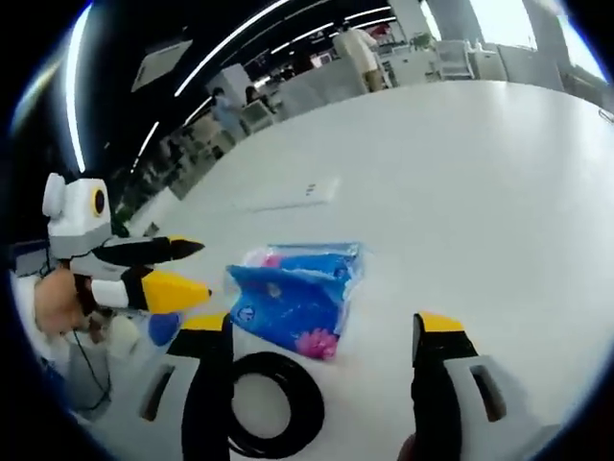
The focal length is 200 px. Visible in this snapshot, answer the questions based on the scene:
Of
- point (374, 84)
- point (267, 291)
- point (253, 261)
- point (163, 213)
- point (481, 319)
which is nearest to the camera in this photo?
point (481, 319)

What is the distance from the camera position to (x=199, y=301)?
0.11 meters

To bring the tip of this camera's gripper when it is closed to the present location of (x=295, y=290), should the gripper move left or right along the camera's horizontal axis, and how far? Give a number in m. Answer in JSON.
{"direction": "left", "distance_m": 0.032}

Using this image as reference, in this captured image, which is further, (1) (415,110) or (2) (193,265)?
(1) (415,110)

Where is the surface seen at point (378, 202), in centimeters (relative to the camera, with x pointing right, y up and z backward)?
(7.0, 2.6, -23.1)

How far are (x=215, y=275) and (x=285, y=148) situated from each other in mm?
388

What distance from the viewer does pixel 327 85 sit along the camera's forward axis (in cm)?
82.0

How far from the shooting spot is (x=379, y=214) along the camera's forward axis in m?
0.22

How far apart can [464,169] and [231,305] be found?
13.16 inches

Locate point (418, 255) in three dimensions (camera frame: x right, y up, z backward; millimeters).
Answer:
(89, -28, -163)

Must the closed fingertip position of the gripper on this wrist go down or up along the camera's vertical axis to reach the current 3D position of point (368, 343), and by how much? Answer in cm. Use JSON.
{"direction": "down", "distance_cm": 3.4}

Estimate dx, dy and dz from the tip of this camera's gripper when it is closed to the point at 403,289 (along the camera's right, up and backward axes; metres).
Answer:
(0.058, 0.002, -0.022)

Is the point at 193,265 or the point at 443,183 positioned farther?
the point at 193,265

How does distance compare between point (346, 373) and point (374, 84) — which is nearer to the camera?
point (346, 373)

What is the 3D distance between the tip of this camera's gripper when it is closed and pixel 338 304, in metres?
0.02

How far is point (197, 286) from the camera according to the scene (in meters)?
0.11

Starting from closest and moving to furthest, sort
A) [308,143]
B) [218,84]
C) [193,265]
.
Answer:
1. [193,265]
2. [308,143]
3. [218,84]

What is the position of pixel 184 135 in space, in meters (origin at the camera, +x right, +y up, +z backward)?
(-3.350, 2.218, -3.917)

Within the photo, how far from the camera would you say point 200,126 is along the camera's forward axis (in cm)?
397.7

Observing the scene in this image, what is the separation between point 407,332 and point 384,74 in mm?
2971

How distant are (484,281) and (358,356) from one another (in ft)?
0.38

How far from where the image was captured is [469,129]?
25.1cm

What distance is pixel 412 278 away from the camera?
0.500 ft

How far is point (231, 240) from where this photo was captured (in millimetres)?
314

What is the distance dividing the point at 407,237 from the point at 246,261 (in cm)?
19.7

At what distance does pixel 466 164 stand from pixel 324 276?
228 millimetres

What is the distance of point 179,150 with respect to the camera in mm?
3988
